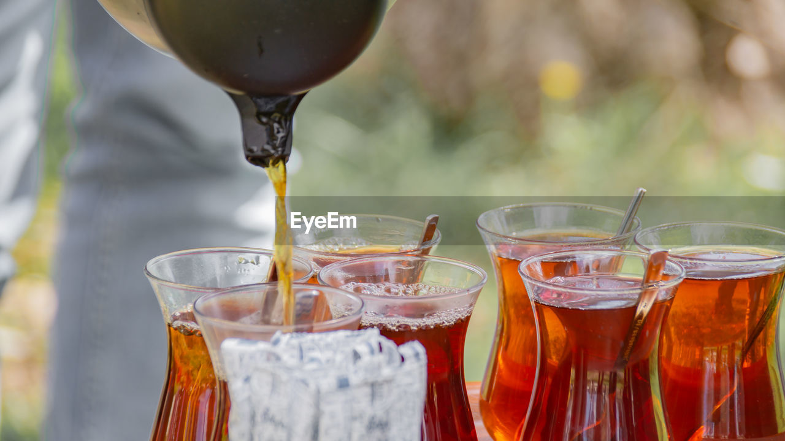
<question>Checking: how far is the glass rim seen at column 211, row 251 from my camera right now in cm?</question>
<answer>In this image, the depth of the glass rim seen at column 211, row 251 is roughly 46.8 cm.</answer>
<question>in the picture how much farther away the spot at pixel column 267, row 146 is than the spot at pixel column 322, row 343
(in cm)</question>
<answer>The distance from the camera to the spot at pixel column 267, row 146 exceeds that to the spot at pixel column 322, row 343 by 7.6 cm.</answer>
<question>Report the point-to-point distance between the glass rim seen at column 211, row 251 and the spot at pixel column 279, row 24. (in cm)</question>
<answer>The Euclidean distance from the glass rim seen at column 211, row 251 to the spot at pixel column 279, row 24 measures 10.2 cm.</answer>
